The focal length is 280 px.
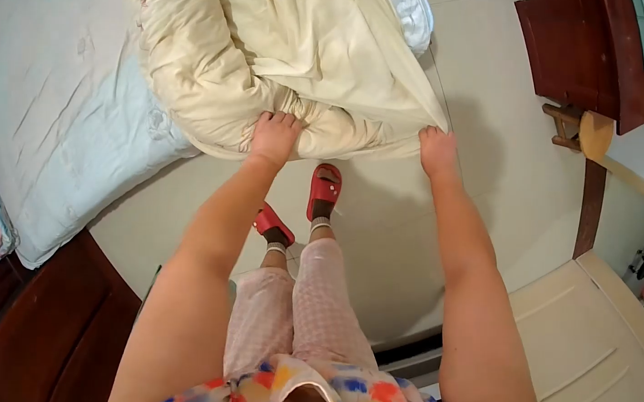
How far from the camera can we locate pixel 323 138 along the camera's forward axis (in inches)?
22.91

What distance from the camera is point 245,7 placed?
0.41 meters

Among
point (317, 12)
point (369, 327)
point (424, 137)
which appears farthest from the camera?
point (369, 327)

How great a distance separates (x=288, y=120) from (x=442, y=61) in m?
0.68

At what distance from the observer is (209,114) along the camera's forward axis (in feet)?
1.40

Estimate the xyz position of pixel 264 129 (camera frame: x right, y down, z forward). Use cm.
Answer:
(-10.8, -13.3, 50.0)

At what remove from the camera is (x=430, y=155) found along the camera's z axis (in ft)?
1.73

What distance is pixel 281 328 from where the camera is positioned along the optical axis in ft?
2.11

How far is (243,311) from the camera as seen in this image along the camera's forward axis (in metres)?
0.68

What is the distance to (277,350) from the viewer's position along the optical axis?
0.57 m

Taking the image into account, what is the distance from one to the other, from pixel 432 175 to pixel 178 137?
1.891 feet

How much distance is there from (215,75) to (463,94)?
882 millimetres

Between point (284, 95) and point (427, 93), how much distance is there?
0.923ft

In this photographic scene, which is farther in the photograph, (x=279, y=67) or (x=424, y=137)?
(x=424, y=137)

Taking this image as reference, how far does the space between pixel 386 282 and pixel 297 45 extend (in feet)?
4.00

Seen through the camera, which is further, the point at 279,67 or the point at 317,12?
the point at 279,67

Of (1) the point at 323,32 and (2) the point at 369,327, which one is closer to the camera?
(1) the point at 323,32

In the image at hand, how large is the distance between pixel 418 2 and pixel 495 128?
0.72 m

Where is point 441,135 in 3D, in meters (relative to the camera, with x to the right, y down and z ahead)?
(0.248, -0.137, 0.534)

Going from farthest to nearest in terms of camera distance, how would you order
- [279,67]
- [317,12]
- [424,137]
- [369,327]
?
[369,327] > [424,137] > [279,67] > [317,12]

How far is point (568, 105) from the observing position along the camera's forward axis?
0.83m

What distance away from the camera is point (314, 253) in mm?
798

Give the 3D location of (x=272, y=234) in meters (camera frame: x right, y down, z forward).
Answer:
(-0.203, 0.137, 1.136)
